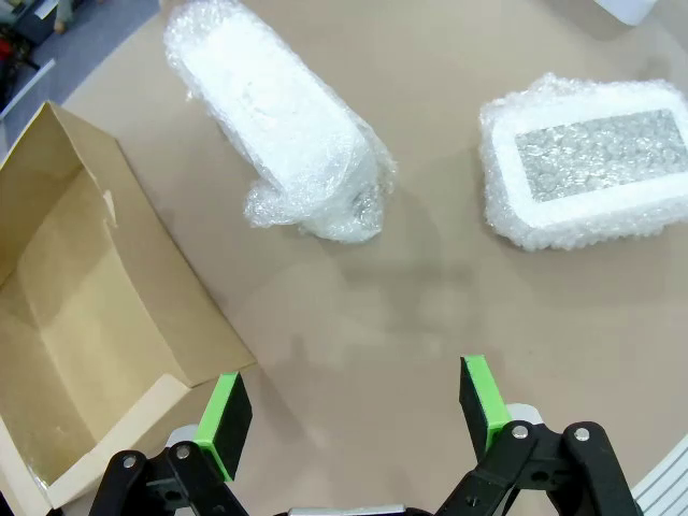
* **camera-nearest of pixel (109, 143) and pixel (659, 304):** pixel (659, 304)
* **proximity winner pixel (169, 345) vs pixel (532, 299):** pixel (169, 345)
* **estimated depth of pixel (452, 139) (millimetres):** 250
